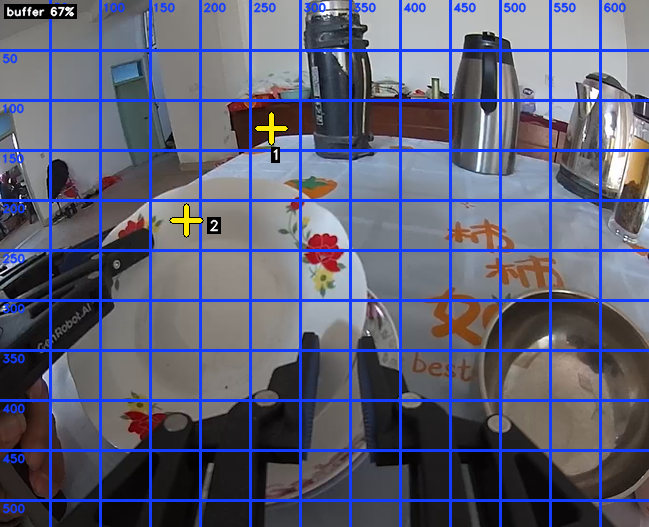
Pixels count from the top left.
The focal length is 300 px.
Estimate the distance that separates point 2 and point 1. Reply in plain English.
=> My estimate is 254.5 cm.
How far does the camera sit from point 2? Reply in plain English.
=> The depth is 18.3 cm.
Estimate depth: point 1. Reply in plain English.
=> Around 241.2 cm.
